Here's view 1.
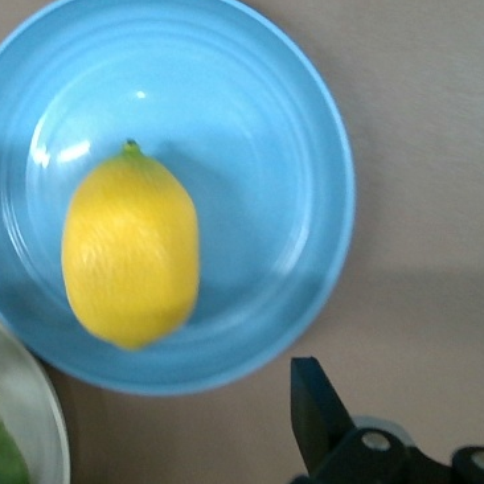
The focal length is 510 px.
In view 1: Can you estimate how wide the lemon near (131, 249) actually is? Close to 2.3 inches.
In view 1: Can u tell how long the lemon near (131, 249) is It's about 3.6 inches long.
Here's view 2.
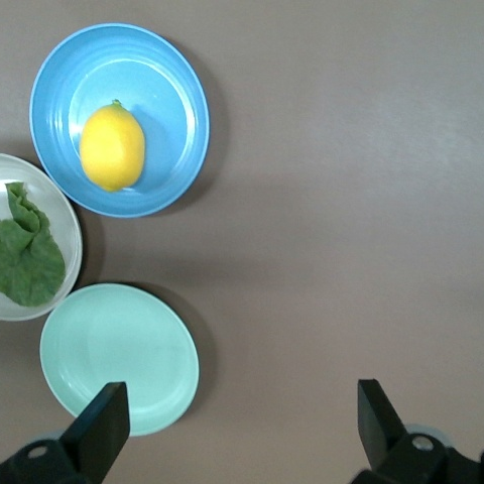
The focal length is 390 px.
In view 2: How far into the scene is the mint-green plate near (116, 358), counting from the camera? Looks like 19.0 inches.
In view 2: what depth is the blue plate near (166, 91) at Somewhere near 16.4 inches.
